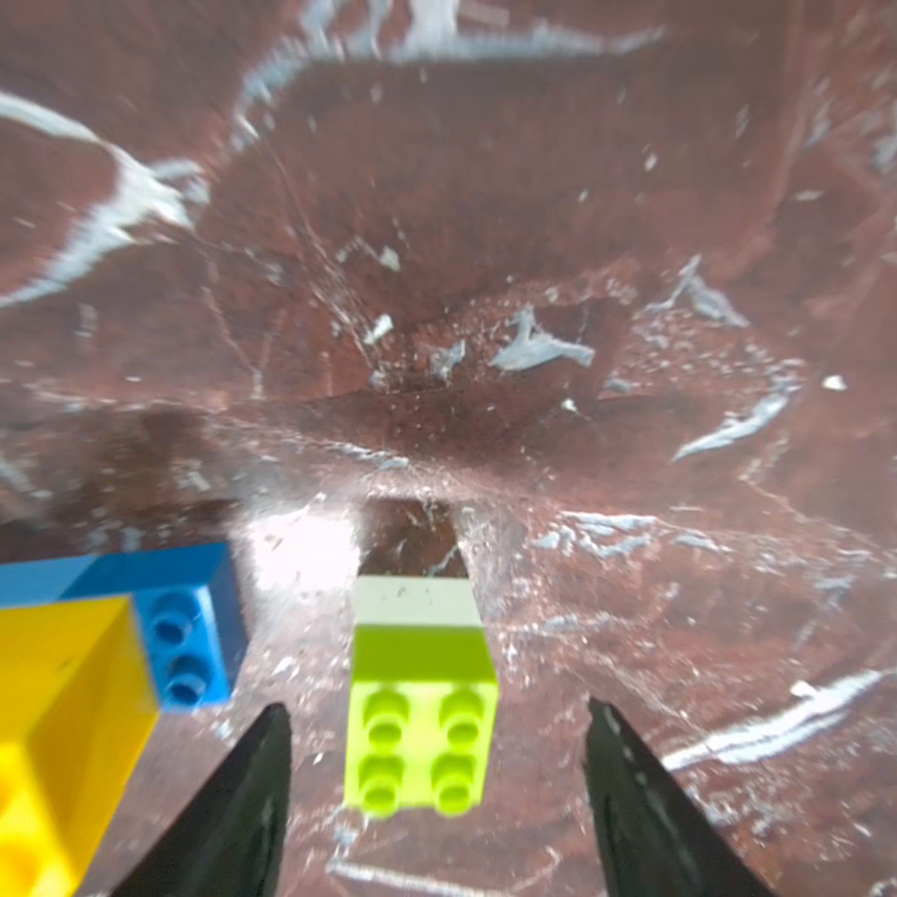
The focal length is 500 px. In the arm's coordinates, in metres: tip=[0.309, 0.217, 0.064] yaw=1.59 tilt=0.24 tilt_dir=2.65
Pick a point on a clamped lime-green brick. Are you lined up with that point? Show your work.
Clamped lime-green brick: at (421, 680)
Spot straight below the gripper: (434, 672)
Error right in the picture ≈ -0.003 m
Error up in the picture ≈ 0.000 m
Picture right, in the arm's axes = (cos(yaw), sin(yaw)) = (cos(1.59), sin(1.59)) = (-0.019, 1.000)
Picture up, in the arm's axes = (-sin(yaw), cos(yaw)) = (-1.000, -0.019)
Move = error right × picture right + error up × picture up = -0.003 × (-0.019, 1.000) + 0.000 × (-1.000, -0.019) = (0.000, -0.003) m
New position = tip + move = (0.309, 0.217) + (0.000, -0.003) = (0.309, 0.214) m
Distance to move = √(0.000² + (-0.003)²) = 0.003 m
Lined up (within 0.02 m)? 0.003 < 0.02, so yes
